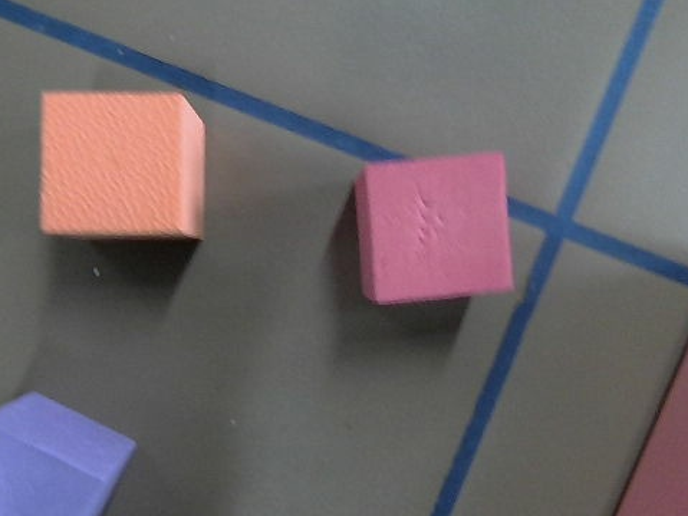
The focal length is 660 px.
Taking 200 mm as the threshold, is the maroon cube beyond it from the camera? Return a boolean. true
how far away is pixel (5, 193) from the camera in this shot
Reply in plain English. I'd estimate 335 mm.
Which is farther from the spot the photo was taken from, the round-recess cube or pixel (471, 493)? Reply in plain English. I can't tell, because I don't see any round-recess cube.
